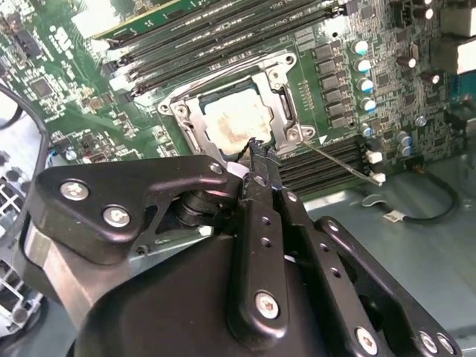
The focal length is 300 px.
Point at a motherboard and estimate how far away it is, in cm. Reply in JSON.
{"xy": [129, 79], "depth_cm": 19.2}
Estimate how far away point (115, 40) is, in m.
0.18
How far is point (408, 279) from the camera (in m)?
0.17
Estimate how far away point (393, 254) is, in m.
0.19
